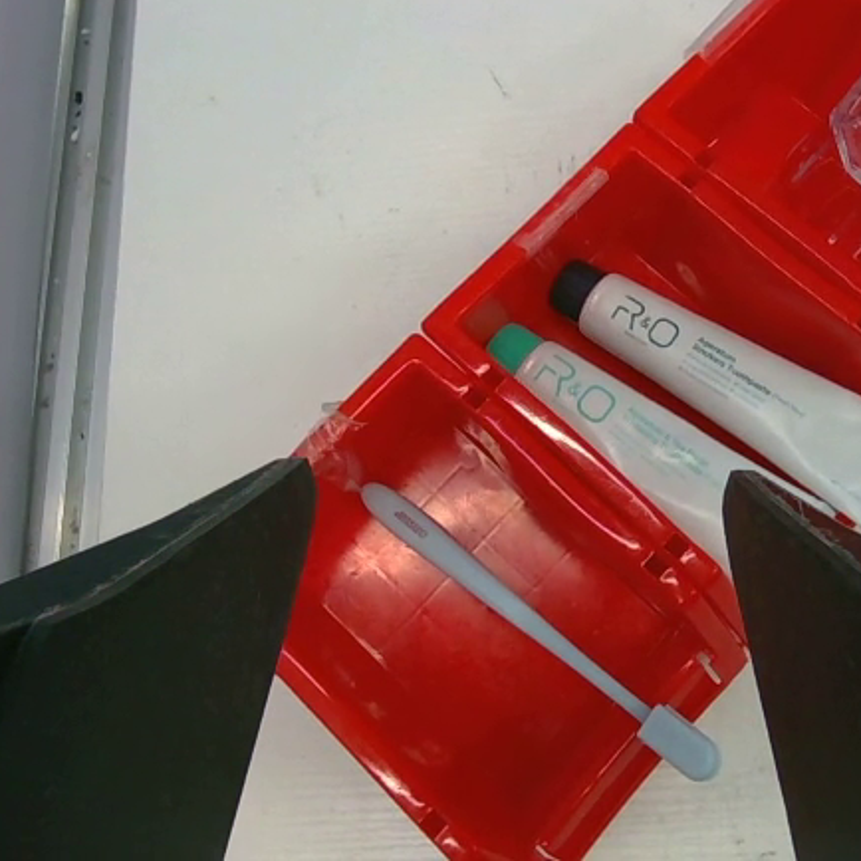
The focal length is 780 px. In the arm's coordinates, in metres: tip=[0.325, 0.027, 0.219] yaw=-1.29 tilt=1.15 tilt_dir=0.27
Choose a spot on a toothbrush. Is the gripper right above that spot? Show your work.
Toothbrush: at (667, 733)
Going straight down, the gripper lands at: (531, 553)
Gap right in the image ≈ 0.049 m
Gap up in the image ≈ -0.065 m
Image right, in the arm's axes = (cos(yaw), sin(yaw)) = (cos(-1.29), sin(-1.29)) = (0.277, -0.961)
Image up, in the arm's axes = (-sin(yaw), cos(yaw)) = (0.961, 0.277)
Move = gap right · image right + gap up · image up = 0.049 · (0.277, -0.961) + (-0.065) · (0.961, 0.277) = (-0.049, -0.065) m
Target = tip + move = (0.325, 0.027) + (-0.049, -0.065) = (0.276, -0.038) m
Distance to move = √((-0.049)² + (-0.065)²) = 0.081 m
Lined up (within 0.02 m)? 0.081 ≥ 0.02, so no
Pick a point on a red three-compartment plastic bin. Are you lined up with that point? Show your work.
Red three-compartment plastic bin: at (512, 762)
Going straight down, the gripper lands at: (531, 553)
Gap right in the image ≈ -0.007 m
Gap up in the image ≈ -0.085 m
Image right, in the arm's axes = (cos(yaw), sin(yaw)) = (cos(-1.29), sin(-1.29)) = (0.277, -0.961)
Image up, in the arm's axes = (-sin(yaw), cos(yaw)) = (0.961, 0.277)
Move = gap right · image right + gap up · image up = -0.007 · (0.277, -0.961) + (-0.085) · (0.961, 0.277) = (-0.084, -0.017) m
Target = tip + move = (0.325, 0.027) + (-0.084, -0.017) = (0.241, 0.010) m
Distance to move = √((-0.084)² + (-0.017)²) = 0.086 m
Lined up (within 0.02 m)? 0.086 ≥ 0.02, so no
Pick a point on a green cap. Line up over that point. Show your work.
Green cap: at (512, 344)
Going straight down, the gripper lands at: (531, 553)
Gap right in the image ≈ -0.010 m
Gap up in the image ≈ 0.086 m
Image right, in the arm's axes = (cos(yaw), sin(yaw)) = (cos(-1.29), sin(-1.29)) = (0.277, -0.961)
Image up, in the arm's axes = (-sin(yaw), cos(yaw)) = (0.961, 0.277)
Move = gap right · image right + gap up · image up = -0.010 · (0.277, -0.961) + 0.086 · (0.961, 0.277) = (0.080, 0.033) m
Target = tip + move = (0.325, 0.027) + (0.080, 0.033) = (0.405, 0.060) m
Distance to move = √(0.080² + 0.033²) = 0.087 m
Lined up before the move (within 0.02 m)? 0.087 ≥ 0.02, so no
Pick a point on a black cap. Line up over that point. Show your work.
Black cap: at (578, 276)
Going straight down, the gripper lands at: (531, 553)
Gap right in the image ≈ 0.019 m
Gap up in the image ≈ 0.116 m
Image right, in the arm's axes = (cos(yaw), sin(yaw)) = (cos(-1.29), sin(-1.29)) = (0.277, -0.961)
Image up, in the arm's axes = (-sin(yaw), cos(yaw)) = (0.961, 0.277)
Move = gap right · image right + gap up · image up = 0.019 · (0.277, -0.961) + 0.116 · (0.961, 0.277) = (0.117, 0.014) m
Target = tip + move = (0.325, 0.027) + (0.117, 0.014) = (0.442, 0.041) m
Distance to move = √(0.117² + 0.014²) = 0.118 m
Lined up before the move (within 0.02 m)? 0.118 ≥ 0.02, so no
